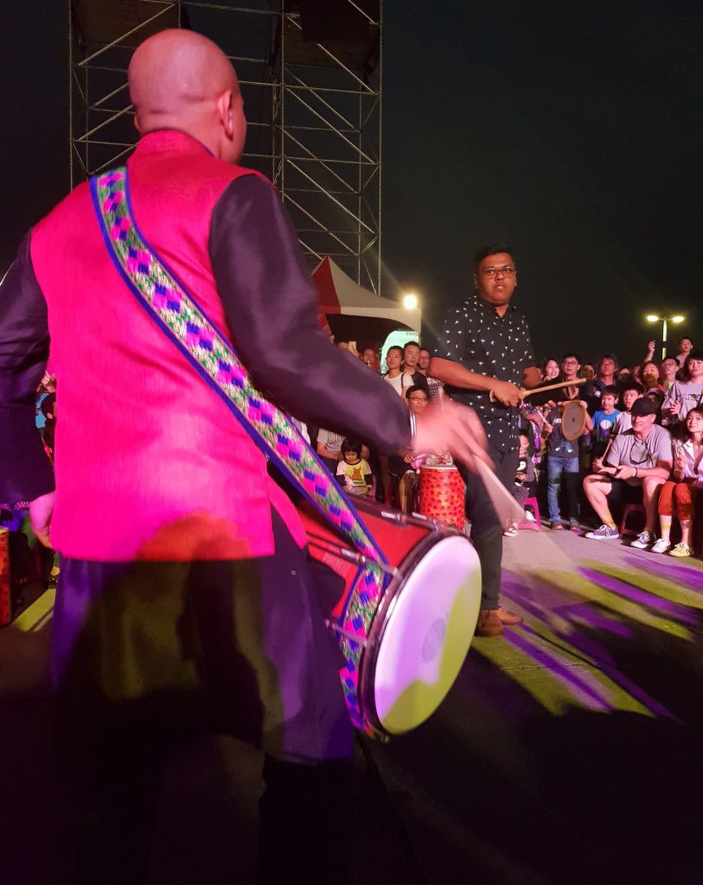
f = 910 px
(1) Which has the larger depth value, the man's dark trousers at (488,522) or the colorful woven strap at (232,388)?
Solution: the man's dark trousers
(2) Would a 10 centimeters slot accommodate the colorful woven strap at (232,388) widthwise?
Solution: yes
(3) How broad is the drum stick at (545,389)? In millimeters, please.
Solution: 24 millimeters
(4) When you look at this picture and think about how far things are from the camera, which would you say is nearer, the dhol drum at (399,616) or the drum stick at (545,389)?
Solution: the dhol drum
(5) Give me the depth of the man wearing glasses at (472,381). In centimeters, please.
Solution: 358.0 centimeters
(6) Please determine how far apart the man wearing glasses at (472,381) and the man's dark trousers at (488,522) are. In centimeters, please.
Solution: 57.8 centimeters
